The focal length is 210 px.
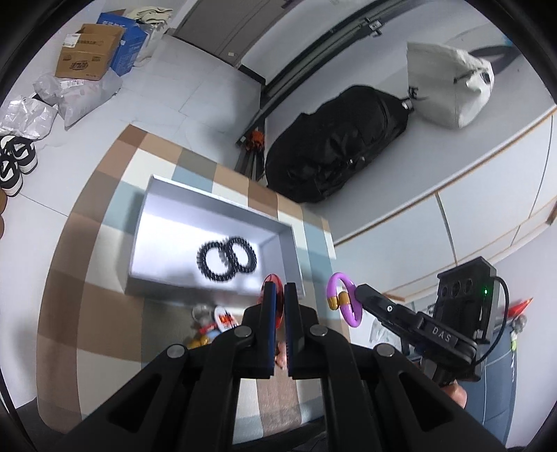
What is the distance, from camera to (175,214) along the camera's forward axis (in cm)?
21.7

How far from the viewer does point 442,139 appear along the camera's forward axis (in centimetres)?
37.9

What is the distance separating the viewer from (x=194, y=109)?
3.308 ft

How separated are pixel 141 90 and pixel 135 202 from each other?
110.2 centimetres

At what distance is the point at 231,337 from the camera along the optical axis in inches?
2.94

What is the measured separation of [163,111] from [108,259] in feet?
3.388

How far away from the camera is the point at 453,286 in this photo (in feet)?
0.631

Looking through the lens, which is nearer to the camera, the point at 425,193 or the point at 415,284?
the point at 425,193

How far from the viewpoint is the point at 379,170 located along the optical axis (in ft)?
1.718

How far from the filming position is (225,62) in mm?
1659

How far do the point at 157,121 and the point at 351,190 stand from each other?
35.72 inches

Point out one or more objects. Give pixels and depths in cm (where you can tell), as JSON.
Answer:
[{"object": "purple ring", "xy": [343, 301]}, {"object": "grey open box", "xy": [158, 209], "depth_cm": 20.4}, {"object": "white bag", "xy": [449, 83]}, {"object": "round red badge", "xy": [273, 279]}, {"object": "black bag", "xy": [338, 146], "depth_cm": 48.2}]

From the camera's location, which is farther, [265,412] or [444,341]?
[265,412]

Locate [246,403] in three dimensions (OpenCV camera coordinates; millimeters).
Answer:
(-35, 182, 181)

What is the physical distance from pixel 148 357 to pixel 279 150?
634mm

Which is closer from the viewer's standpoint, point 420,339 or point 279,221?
point 420,339

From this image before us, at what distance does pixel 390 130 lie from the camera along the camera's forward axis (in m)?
0.436

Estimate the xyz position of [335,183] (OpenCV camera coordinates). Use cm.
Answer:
(15.9, -14.8, 56.5)
